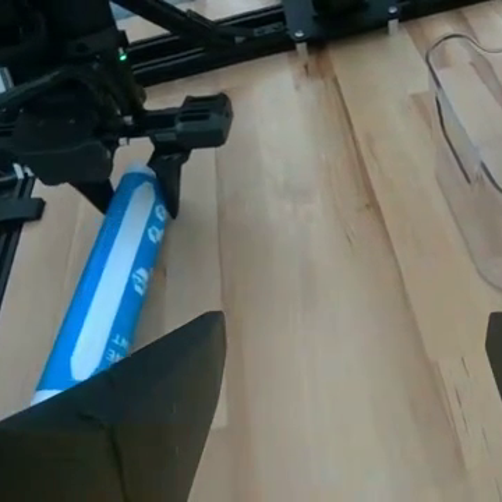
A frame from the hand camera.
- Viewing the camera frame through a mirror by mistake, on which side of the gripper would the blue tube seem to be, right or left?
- right
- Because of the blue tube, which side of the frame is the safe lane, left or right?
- right
